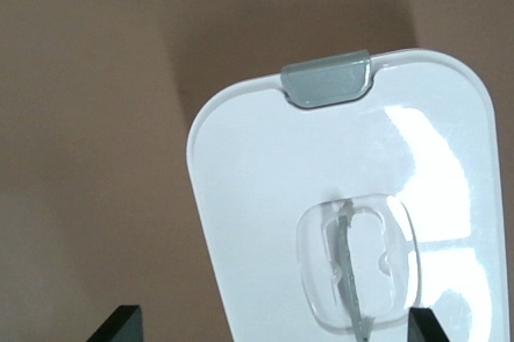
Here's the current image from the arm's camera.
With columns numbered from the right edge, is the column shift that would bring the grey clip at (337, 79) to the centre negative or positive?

positive

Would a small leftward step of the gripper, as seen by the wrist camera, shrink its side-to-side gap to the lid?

no

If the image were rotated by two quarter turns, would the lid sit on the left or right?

left

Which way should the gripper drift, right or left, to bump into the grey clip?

right

